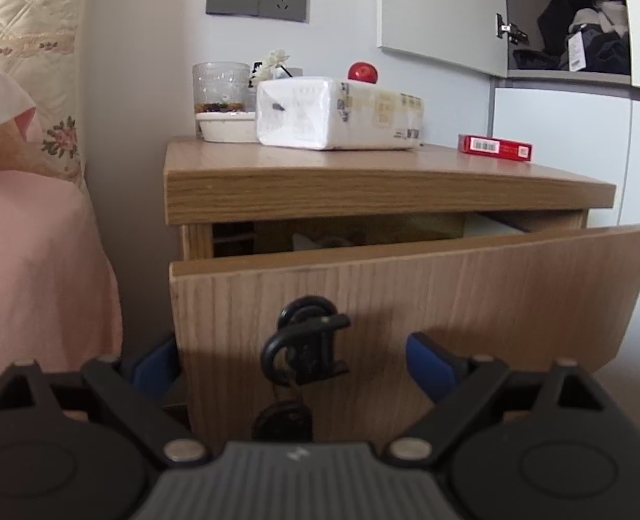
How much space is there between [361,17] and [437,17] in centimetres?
16.8

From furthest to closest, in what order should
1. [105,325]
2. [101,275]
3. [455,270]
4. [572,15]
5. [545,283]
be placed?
[572,15], [101,275], [105,325], [545,283], [455,270]

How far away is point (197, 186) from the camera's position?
0.163 meters

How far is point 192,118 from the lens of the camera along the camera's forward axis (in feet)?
1.810

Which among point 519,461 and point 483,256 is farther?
point 483,256

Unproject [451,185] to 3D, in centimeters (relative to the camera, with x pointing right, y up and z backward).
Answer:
(7.8, 4.3, -21.4)

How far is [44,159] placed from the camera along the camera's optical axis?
36.9cm

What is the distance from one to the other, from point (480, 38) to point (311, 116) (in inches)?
26.08

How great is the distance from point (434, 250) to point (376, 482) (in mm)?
108

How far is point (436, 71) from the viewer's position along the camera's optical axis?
700mm

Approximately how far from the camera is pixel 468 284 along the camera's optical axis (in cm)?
15.4

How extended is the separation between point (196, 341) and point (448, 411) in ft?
0.274

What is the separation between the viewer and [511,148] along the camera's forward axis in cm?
40.0

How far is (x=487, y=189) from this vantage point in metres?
0.227

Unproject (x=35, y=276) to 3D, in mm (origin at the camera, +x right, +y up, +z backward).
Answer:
(-176, -12, -191)

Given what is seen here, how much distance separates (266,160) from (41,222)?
0.628ft

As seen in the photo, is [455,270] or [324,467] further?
[455,270]

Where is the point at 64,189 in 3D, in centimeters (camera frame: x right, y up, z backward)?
(-26.3, 7.1, -32.8)

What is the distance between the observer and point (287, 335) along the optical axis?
0.120 meters

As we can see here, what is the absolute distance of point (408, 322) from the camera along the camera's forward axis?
0.478 ft

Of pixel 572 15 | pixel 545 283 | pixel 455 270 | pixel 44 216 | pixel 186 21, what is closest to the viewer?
pixel 455 270

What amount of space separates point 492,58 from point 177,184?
2.712ft

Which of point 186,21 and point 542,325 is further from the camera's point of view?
point 186,21
